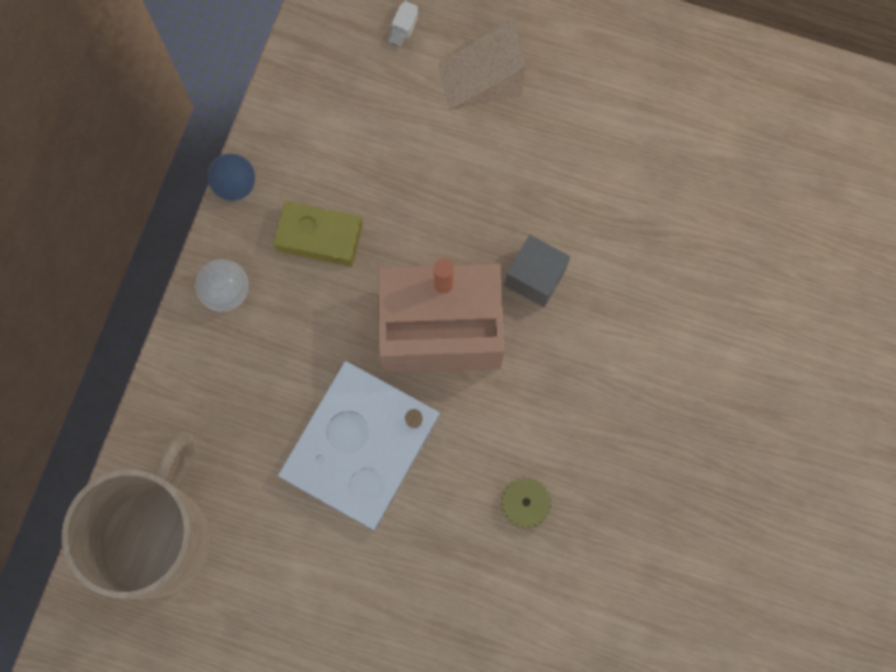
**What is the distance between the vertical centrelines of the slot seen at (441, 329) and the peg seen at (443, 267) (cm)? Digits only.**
3.6

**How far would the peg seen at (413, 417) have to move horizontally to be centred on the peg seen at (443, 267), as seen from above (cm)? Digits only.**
10.2

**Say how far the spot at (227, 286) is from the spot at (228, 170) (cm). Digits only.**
9.9

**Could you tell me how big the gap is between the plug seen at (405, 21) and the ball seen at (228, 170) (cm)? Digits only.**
16.2

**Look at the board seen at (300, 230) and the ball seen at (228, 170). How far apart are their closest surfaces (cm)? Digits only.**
2.9

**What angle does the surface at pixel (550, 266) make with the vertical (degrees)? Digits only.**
90

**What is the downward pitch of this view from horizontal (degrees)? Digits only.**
77

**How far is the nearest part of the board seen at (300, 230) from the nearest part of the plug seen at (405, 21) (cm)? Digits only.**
16.2

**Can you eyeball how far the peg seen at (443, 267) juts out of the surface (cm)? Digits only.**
4.5

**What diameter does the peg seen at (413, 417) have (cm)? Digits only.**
1.4

